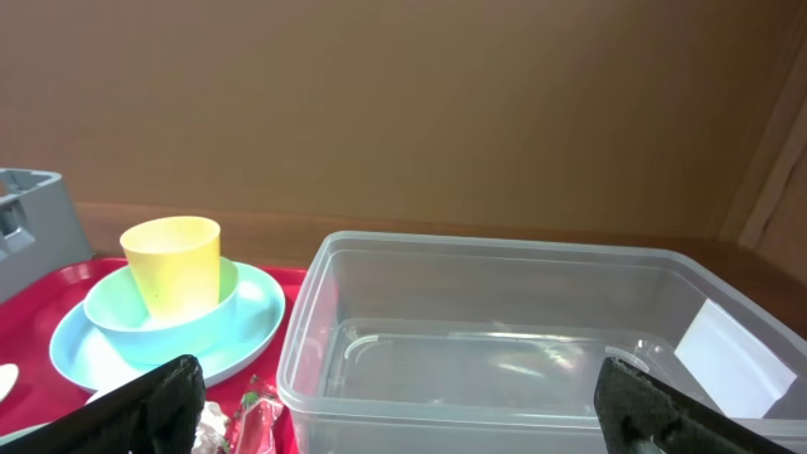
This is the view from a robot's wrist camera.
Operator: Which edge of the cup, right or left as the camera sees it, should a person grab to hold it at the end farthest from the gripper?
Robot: left
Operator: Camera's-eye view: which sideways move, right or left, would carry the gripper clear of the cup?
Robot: right
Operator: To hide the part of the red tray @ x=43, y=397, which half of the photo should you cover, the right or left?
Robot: left
